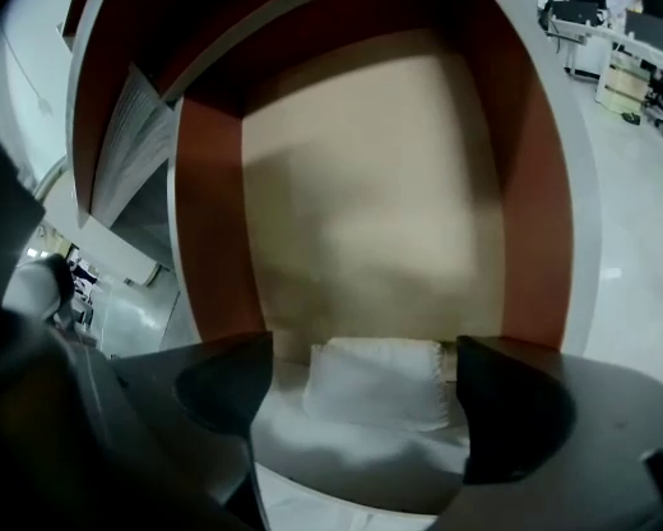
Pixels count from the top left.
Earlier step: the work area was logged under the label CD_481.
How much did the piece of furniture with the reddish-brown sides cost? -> I can't tell what it cost, because the photo doesn't show a price.
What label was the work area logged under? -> CD_481
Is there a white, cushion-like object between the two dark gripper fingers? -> Yes, there is.
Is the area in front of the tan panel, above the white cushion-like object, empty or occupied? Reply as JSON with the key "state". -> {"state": "empty"}
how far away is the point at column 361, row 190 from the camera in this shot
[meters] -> The point at column 361, row 190 lies at roughly 0.113 meters from the camera.
